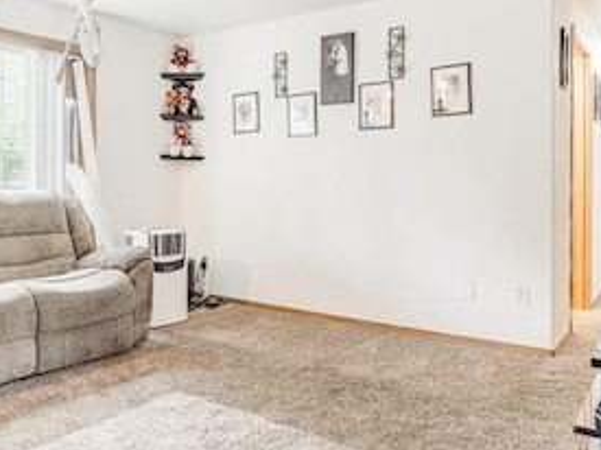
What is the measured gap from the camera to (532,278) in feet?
12.9

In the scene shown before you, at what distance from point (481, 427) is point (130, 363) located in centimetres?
184

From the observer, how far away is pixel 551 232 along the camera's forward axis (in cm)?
387

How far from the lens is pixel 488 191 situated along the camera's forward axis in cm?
403

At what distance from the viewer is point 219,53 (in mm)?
5136

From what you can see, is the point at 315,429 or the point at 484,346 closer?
the point at 315,429

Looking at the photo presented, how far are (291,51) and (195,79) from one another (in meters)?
0.99

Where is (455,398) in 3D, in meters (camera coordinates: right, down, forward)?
(0.71, 0.81, 3.06)

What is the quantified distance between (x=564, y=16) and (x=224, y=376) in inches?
124

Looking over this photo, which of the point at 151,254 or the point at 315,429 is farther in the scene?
the point at 151,254

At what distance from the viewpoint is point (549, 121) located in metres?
3.82

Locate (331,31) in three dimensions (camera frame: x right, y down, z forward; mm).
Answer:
(211, -1473, 4559)

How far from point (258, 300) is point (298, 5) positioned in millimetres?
2373

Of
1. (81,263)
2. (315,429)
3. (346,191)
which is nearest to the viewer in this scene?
(315,429)

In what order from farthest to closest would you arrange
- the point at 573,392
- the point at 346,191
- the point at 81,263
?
the point at 346,191 > the point at 81,263 > the point at 573,392

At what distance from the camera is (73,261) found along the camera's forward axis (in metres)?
3.83

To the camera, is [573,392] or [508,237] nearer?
[573,392]

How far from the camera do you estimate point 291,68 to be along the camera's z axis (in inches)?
188

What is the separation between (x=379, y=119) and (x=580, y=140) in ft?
5.47

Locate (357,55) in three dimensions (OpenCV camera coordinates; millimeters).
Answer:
(395, -1254, 4461)

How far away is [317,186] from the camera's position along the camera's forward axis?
15.5 ft

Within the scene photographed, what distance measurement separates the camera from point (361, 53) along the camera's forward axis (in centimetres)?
444

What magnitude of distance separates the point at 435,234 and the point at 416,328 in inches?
26.1
